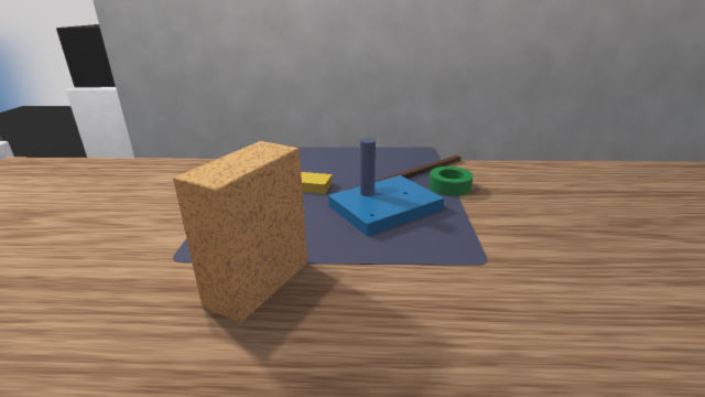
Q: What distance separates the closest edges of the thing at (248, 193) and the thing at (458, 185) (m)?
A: ~0.210 meters
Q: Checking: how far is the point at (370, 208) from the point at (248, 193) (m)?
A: ~0.182 meters
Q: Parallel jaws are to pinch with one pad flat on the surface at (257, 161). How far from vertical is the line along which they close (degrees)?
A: ~1°
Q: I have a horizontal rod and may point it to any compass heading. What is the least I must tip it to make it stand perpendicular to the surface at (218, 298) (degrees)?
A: ~0°
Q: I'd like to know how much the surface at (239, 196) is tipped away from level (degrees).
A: ~90°
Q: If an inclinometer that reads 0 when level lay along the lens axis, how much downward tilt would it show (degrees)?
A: ~26°
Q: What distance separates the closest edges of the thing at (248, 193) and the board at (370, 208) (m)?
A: ~0.073 meters
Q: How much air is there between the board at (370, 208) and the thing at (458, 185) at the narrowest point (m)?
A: ~0.024 meters
